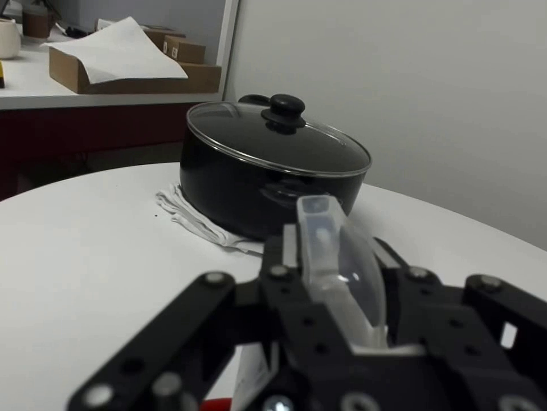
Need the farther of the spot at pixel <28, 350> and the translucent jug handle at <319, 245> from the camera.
spot at pixel <28, 350>
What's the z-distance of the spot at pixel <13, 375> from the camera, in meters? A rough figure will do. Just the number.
0.29
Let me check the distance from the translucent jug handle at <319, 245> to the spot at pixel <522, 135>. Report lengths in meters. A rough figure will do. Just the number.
0.76
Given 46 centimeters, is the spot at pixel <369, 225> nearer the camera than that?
Nope.
